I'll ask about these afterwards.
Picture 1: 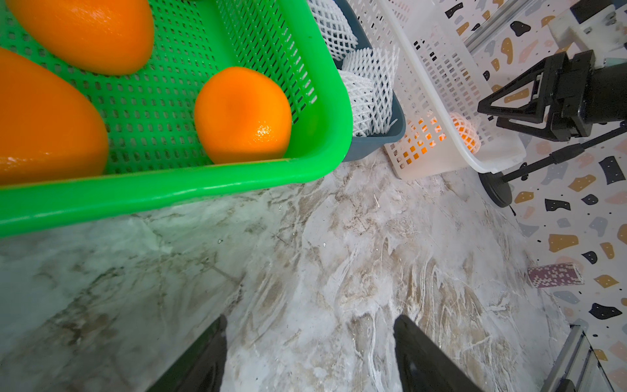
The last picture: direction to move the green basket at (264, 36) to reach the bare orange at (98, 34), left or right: left
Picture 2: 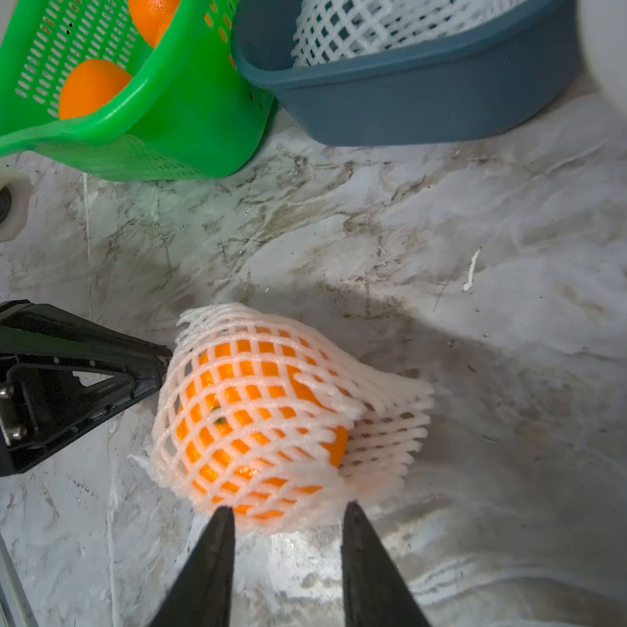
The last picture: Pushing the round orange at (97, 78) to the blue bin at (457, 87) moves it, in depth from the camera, closer
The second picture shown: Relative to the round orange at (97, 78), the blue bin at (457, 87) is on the right in the image.
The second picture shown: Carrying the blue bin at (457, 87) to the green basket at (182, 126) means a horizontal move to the left in the frame.
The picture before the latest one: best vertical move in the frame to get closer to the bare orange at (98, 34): up
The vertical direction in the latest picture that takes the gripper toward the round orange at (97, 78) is up.
